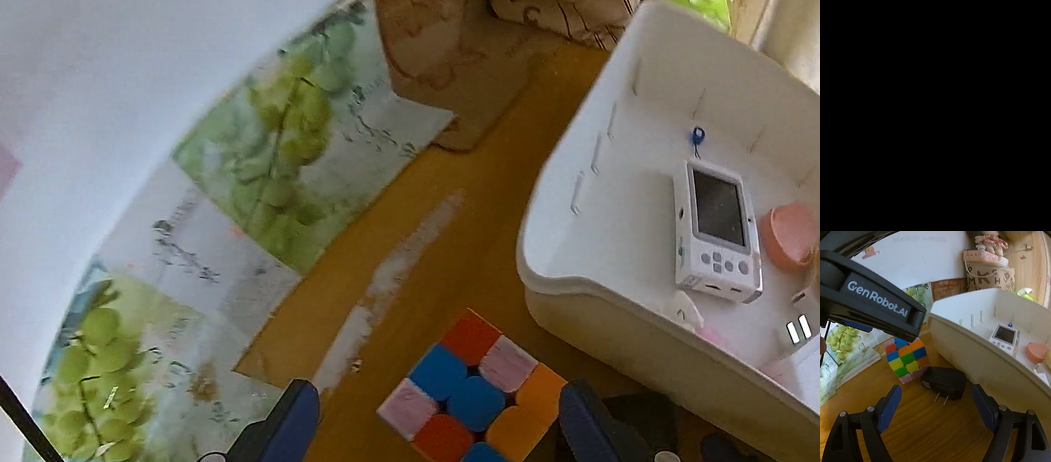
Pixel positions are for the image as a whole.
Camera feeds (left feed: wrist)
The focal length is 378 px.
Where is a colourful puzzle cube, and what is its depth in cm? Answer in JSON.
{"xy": [470, 404], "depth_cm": 13.4}
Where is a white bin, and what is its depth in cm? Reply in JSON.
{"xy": [570, 219], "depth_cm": 21.5}
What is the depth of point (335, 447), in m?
0.185
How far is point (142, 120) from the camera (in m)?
0.120
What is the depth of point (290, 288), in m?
0.224
